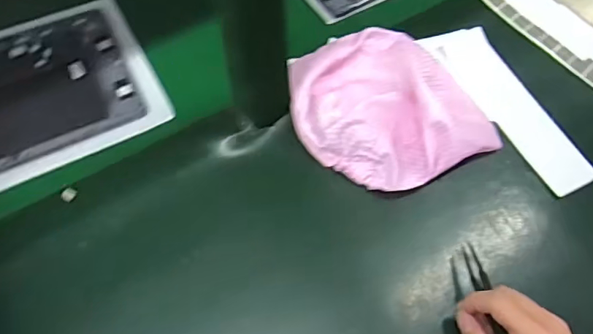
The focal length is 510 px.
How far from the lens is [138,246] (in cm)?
47.1

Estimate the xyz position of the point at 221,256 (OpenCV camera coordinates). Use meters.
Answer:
(-0.065, 0.079, 0.472)

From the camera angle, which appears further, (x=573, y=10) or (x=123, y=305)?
(x=573, y=10)

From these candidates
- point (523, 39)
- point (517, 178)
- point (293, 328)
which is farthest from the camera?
point (523, 39)

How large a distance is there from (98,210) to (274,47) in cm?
21.7

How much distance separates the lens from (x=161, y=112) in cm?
55.0

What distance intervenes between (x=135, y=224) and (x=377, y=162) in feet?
0.755

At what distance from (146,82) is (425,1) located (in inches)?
13.98

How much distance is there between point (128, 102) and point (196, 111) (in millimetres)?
75

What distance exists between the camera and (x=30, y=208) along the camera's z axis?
494 mm

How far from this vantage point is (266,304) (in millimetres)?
454

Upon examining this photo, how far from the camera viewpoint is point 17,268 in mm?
468

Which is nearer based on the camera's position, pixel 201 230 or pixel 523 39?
pixel 201 230

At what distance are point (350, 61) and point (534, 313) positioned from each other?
31.1cm

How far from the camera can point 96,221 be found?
1.584ft

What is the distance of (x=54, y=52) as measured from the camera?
59.3 centimetres

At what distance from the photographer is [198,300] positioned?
457 millimetres

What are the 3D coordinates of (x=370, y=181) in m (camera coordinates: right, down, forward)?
(0.073, 0.013, 0.494)

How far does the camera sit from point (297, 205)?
1.616ft

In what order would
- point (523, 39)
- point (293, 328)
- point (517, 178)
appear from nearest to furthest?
point (293, 328) → point (517, 178) → point (523, 39)

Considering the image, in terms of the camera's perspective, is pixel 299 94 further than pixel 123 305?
Yes

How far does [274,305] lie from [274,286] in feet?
0.053

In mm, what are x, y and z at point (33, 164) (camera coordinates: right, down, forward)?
(-248, -5, 518)
